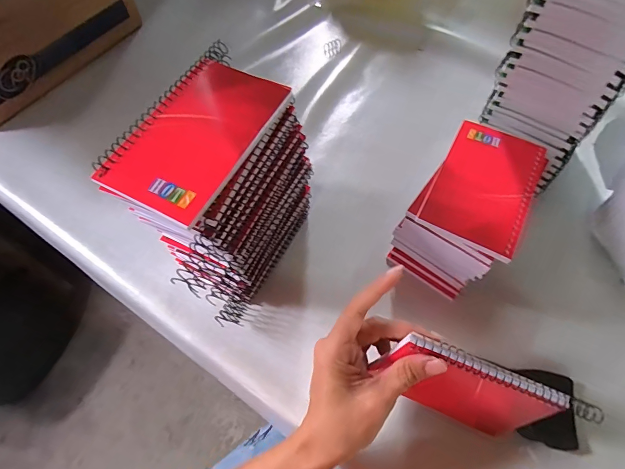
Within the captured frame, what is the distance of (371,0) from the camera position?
0.625 meters

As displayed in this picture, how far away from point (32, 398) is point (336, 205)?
114.2 centimetres

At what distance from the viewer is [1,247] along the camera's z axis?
1.043m

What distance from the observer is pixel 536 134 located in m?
0.385

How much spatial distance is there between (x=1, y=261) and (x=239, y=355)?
1035 mm

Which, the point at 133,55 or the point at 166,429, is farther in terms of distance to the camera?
the point at 166,429

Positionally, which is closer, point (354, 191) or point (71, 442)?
point (354, 191)

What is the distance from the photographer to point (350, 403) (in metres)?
0.259

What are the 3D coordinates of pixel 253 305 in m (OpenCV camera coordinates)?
(-0.060, 0.073, 0.388)

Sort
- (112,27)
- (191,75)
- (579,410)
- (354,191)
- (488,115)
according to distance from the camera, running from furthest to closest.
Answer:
(112,27) > (354,191) > (488,115) > (579,410) > (191,75)

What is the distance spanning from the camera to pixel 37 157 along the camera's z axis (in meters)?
0.481

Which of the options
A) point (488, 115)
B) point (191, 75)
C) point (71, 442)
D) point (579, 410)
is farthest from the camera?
point (71, 442)

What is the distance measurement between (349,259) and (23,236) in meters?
1.077

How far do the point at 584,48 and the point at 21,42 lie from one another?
0.611m

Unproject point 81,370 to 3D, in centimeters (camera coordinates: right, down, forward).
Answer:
(-68.3, 40.1, 112.3)

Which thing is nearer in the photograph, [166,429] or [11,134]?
[11,134]

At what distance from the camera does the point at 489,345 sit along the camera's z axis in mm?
365

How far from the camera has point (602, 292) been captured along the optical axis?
38.9 centimetres

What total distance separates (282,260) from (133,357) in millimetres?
939

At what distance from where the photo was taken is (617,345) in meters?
0.358

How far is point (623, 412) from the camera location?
0.338 m

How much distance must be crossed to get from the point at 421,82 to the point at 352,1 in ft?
0.709

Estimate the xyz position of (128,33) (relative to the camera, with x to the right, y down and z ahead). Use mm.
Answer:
(-280, -307, 578)
